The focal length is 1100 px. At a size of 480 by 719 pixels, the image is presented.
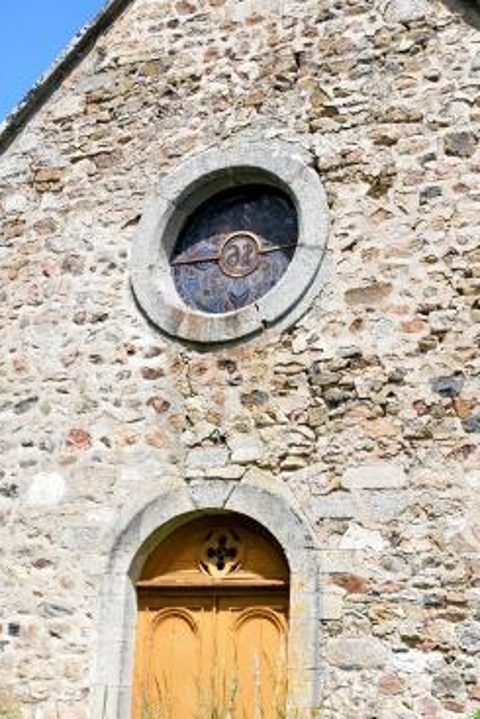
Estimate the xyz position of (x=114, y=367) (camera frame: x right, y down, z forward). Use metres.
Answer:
(-0.89, 0.05, 7.82)

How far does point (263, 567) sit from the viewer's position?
7136 millimetres

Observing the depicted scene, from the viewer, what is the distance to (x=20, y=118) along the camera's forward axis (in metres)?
8.99

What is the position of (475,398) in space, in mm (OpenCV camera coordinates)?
(1412, 234, 6573)

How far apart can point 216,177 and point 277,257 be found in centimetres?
77

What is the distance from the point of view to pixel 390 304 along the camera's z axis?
6992 mm

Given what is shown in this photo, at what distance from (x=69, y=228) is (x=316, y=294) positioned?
7.30ft

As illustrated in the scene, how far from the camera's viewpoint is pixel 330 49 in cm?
777

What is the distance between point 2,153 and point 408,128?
11.7ft

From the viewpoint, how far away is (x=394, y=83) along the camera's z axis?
741cm

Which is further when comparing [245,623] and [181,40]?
[181,40]

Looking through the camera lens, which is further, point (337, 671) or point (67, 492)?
point (67, 492)

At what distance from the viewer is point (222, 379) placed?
7425 millimetres

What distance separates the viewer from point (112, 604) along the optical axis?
288 inches

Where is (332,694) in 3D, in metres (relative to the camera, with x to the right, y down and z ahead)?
(0.54, 1.95, 6.48)

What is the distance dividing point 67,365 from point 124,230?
109cm

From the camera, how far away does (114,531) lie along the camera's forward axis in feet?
24.4

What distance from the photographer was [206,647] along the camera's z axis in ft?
23.6

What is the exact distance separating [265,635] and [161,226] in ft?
9.81

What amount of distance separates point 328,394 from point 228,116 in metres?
2.35

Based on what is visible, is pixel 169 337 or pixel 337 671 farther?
pixel 169 337
